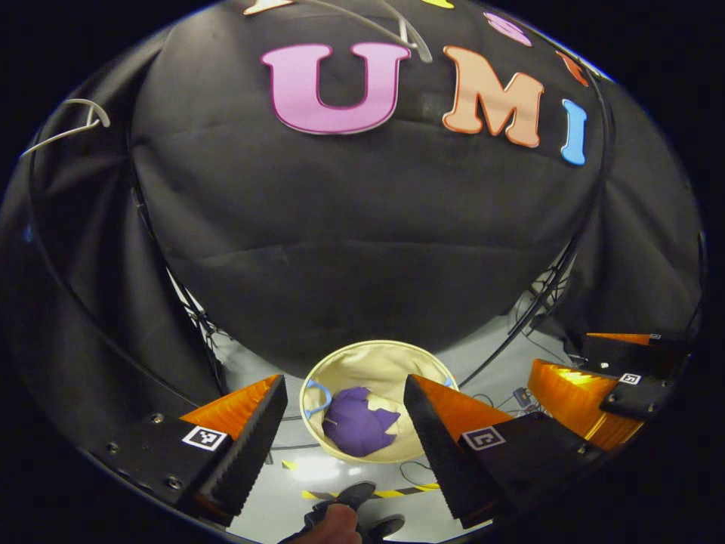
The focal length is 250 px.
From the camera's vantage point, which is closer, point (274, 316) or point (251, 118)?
point (251, 118)

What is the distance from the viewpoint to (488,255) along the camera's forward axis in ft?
2.02

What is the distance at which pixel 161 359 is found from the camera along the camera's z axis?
415 millimetres

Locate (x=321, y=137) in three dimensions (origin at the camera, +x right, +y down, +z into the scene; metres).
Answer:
(-0.075, -0.296, 0.394)

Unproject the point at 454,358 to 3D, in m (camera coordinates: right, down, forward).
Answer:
(0.443, 0.463, 1.027)

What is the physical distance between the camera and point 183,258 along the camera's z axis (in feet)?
1.65

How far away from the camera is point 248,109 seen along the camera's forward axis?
0.33m

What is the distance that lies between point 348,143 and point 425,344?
77.9 centimetres

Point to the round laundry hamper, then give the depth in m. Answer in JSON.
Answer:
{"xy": [377, 363], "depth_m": 0.619}

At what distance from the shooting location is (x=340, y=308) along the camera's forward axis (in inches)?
26.52

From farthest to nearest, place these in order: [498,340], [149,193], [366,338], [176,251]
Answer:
[498,340] > [366,338] > [176,251] > [149,193]

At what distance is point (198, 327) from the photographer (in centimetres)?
68.5

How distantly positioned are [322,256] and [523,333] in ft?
4.08

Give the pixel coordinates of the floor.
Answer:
(317, 484)

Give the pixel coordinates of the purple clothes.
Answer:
(356, 424)

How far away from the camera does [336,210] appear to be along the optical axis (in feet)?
1.63

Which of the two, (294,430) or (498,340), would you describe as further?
(498,340)

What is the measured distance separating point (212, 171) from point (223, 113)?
0.15m

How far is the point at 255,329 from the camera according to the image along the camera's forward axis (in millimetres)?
688

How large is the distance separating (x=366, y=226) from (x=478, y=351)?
96.1 centimetres
